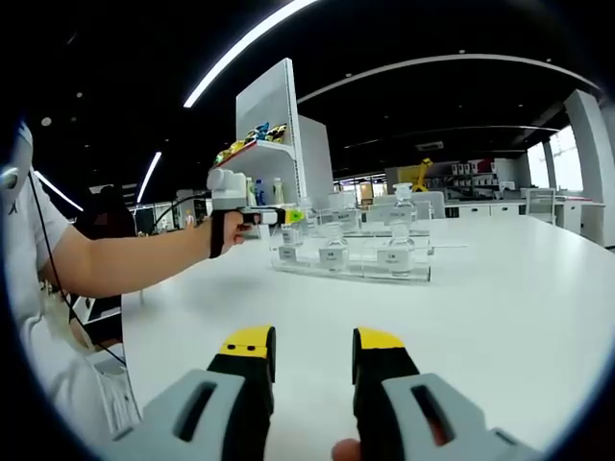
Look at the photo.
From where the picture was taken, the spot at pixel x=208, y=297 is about 0.3 m away.
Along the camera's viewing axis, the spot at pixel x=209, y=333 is 0.2 m out.
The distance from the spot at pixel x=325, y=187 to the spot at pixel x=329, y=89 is 1.7 m.
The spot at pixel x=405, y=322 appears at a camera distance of 0.2 m.
